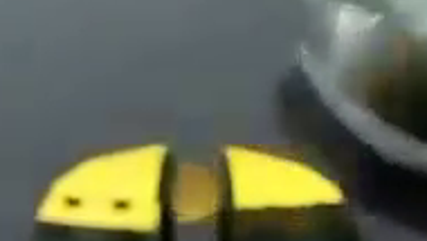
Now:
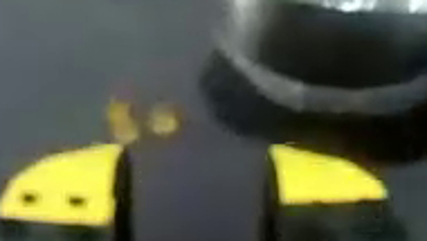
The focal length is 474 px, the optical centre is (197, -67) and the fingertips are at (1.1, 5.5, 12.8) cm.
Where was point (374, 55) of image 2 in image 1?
out of view
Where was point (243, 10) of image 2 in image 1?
[347, 38]
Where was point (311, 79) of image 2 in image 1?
out of view
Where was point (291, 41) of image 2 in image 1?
[413, 90]
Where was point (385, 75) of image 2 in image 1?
out of view
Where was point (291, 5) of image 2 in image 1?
[414, 42]
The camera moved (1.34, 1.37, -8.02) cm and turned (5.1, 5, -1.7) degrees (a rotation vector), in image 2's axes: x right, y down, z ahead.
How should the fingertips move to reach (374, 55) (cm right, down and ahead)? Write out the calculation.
In image 1: out of view, so can't triangulate
Depth by eye ~ 19.9 cm
Right of the camera ~ 8.0 cm
Down from the camera ~ 5.5 cm
From the fingertips = (right, down, depth) - fingertips = (8.0, 5.5, 19.9) - (1.1, 5.5, 12.8) = (6.9, 0.0, 7.1) cm
Between the fingers? no
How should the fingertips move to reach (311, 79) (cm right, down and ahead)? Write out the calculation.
In image 1: out of view, so can't triangulate
Depth by eye ~ 21.9 cm
Right of the camera ~ 5.5 cm
Down from the camera ~ 7.2 cm
From the fingertips = (right, down, depth) - fingertips = (5.5, 7.2, 21.9) - (1.1, 5.5, 12.8) = (4.4, 1.7, 9.1) cm
Between the fingers? no
